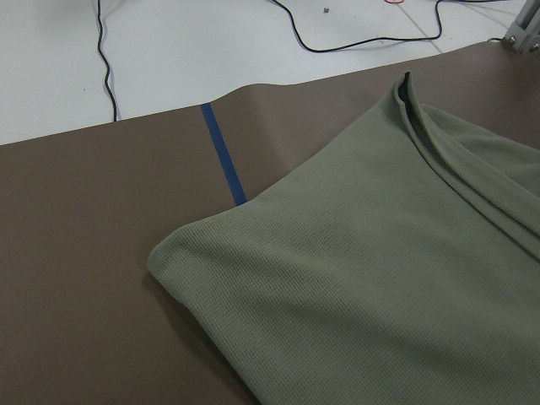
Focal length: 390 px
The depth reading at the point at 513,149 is 37.7 cm.
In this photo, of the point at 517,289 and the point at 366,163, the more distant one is the point at 366,163.
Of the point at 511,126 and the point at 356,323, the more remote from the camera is the point at 511,126.
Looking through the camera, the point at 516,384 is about 26.3 cm away.
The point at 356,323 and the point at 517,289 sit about 13.0 cm from each other.
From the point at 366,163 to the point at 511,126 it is 16.4 cm.
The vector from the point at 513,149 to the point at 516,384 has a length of 21.9 cm.
